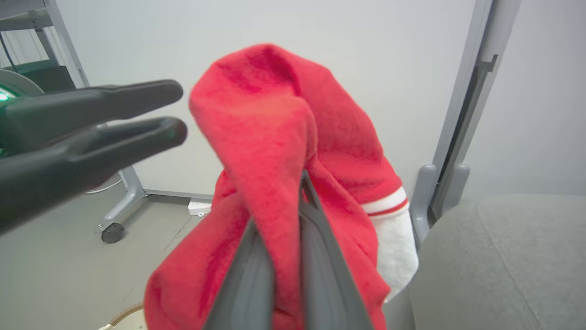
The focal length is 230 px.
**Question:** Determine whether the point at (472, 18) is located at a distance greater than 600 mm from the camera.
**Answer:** no

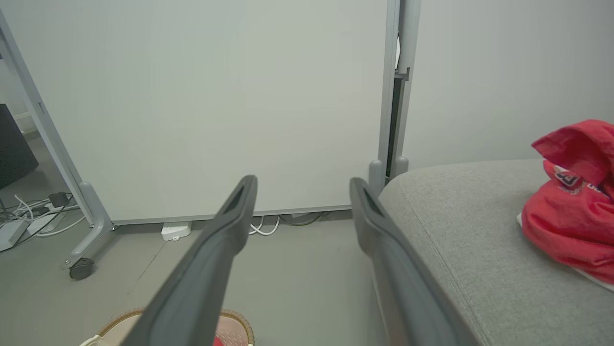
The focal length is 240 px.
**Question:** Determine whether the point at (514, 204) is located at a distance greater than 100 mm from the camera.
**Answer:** yes

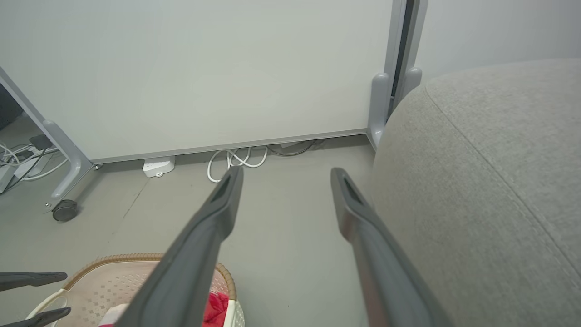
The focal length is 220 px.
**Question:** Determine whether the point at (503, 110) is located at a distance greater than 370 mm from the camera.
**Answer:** no

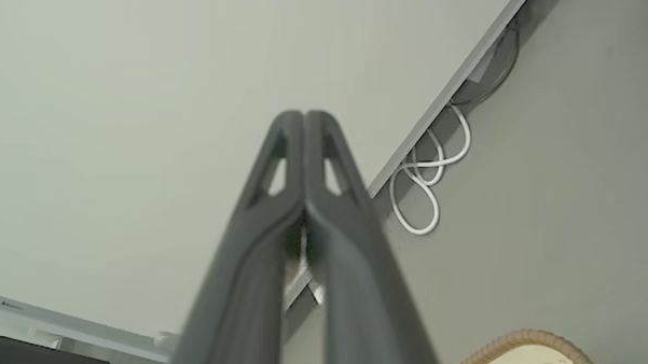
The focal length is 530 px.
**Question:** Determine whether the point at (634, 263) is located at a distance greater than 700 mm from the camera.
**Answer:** no

